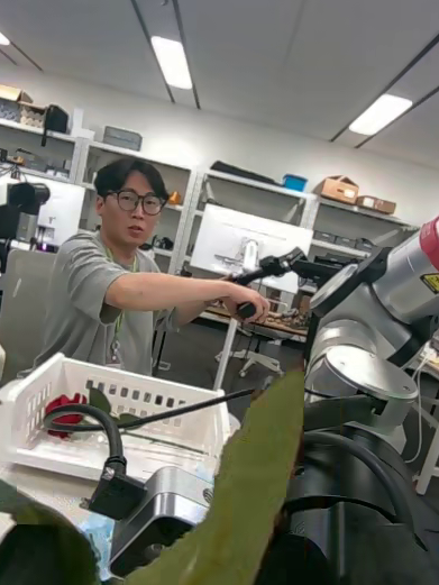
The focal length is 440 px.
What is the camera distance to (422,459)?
9.336 ft

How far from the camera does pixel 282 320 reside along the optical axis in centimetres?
345.7

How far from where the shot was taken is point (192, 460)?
833mm

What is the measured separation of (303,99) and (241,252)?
2.625 metres

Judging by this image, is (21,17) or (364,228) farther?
(364,228)

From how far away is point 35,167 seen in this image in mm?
5284

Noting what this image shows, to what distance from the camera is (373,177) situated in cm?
574.6

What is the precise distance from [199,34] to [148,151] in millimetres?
1972

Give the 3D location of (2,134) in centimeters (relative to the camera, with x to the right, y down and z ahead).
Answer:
(-256.0, -187.2, 523.4)

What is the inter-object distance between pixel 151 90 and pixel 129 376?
520.6 centimetres

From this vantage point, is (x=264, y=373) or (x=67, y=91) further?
(x=67, y=91)

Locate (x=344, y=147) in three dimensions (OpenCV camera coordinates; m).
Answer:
(1.584, -1.841, 5.725)

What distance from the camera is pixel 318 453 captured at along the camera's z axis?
235mm

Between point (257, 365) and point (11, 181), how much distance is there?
2.745 metres

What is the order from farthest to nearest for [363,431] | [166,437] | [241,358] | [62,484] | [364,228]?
1. [364,228]
2. [241,358]
3. [166,437]
4. [62,484]
5. [363,431]

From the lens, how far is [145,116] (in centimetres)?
563.9

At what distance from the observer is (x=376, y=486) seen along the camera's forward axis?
0.675 feet

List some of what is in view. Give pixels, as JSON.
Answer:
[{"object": "red flower", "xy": [64, 401]}]
